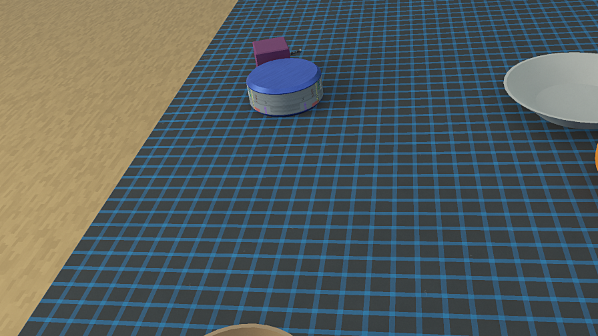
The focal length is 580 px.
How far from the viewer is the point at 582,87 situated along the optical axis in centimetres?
61.6

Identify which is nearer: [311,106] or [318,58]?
[311,106]

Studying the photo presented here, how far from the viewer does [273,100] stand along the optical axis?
0.628 metres

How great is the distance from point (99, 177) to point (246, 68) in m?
1.276

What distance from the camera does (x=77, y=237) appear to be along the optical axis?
5.403 feet

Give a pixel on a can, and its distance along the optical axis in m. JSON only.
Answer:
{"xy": [285, 87], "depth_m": 0.623}

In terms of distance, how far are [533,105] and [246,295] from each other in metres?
0.356

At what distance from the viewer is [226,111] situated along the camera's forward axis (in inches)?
26.35

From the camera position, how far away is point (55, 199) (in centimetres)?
181.2

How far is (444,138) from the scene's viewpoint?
22.54 inches

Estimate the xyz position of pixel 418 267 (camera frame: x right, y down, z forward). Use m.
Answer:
(0.089, 0.074, 0.434)

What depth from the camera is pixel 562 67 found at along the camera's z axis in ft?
2.078

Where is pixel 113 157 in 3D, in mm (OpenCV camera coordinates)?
(-628, -35, 1979)

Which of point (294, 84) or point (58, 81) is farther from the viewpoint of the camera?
point (58, 81)

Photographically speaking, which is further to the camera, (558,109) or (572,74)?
(572,74)

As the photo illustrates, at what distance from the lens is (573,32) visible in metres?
0.737

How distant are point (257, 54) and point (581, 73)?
0.361 meters

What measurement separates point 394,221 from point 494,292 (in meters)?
0.103
